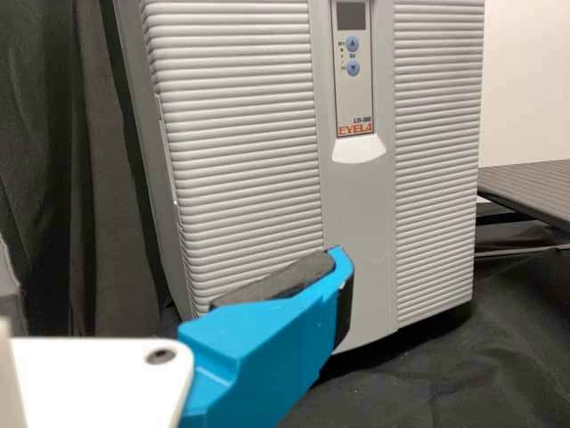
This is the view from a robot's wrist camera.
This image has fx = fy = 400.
[request] Depth of point 220,183 from the viewer? Tell me briefly.
[reply] Somewhere near 12.6in.
[request] Which of these two is further from the camera: point 206,61, point 479,413? Tell me briefly.
[reply] Point 479,413.
[request] I want to know how far point 280,77 is from the door located at 249,178. Tell me briefly.
[reply] Looks like 3.3in.
[request] In terms of depth, which comes first from the camera: point 401,286 or point 280,77? Tell me briefly.
[reply] Point 280,77, it seems.
[request] Give me the depth of point 372,413. Tell me briefly.
[reply] 14.6in, roughly.
